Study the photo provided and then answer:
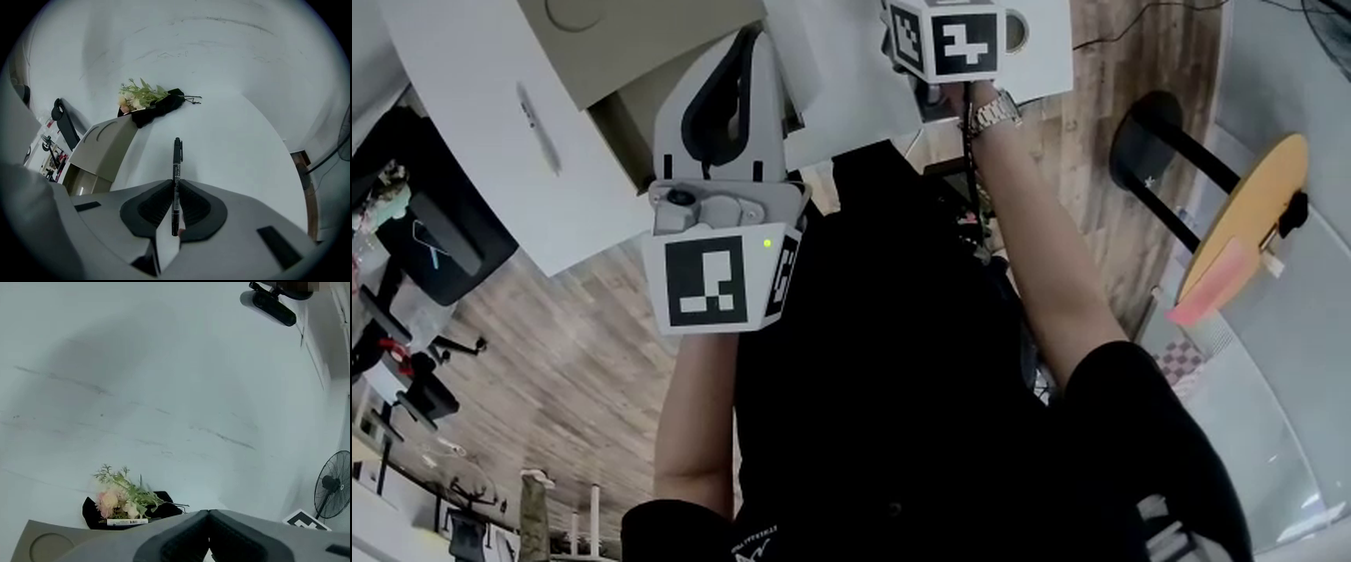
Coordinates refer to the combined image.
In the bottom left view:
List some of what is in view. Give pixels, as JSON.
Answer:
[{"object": "standing fan", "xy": [334, 481]}]

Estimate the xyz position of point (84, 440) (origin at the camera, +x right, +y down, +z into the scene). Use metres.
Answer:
(-0.271, 0.046, 0.374)

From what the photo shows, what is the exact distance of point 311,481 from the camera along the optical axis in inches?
48.72

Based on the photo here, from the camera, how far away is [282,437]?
0.75 m

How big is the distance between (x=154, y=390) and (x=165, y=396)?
42 mm

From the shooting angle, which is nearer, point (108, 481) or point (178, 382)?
point (108, 481)

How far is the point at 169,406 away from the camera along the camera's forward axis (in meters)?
0.46

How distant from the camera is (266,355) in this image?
61.1 centimetres

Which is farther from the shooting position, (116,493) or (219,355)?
(219,355)

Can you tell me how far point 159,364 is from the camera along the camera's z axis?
0.43m

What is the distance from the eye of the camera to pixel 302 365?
79.0 centimetres

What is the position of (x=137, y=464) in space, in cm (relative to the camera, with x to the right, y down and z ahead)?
(-12.9, 13.9, 43.1)

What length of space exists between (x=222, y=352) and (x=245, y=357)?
0.14 m

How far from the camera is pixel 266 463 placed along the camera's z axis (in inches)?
27.65

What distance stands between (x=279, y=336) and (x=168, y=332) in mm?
761

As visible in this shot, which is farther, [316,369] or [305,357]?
[316,369]

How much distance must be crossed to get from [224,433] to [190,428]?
0.564 ft

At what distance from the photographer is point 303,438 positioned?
0.91 metres
